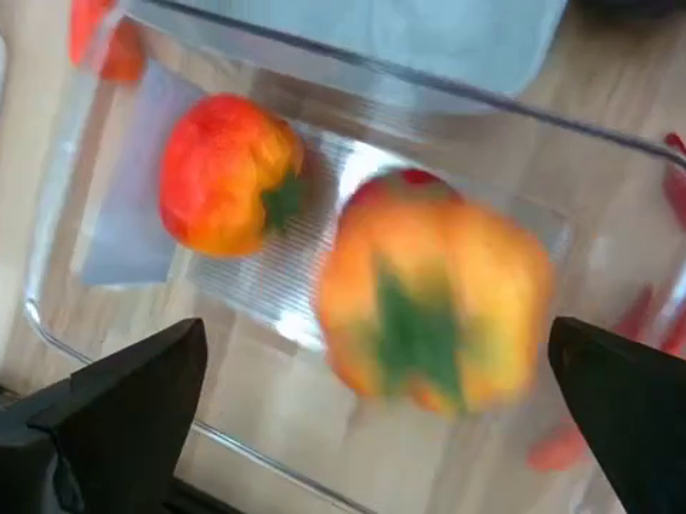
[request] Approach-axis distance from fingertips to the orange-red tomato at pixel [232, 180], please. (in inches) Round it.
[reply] 4 inches
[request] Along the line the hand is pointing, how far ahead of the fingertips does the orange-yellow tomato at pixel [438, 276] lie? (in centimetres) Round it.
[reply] 3 centimetres
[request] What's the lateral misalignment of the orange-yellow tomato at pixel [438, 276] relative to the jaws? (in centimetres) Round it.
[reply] Right by 2 centimetres
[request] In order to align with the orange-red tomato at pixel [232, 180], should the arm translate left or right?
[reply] Left
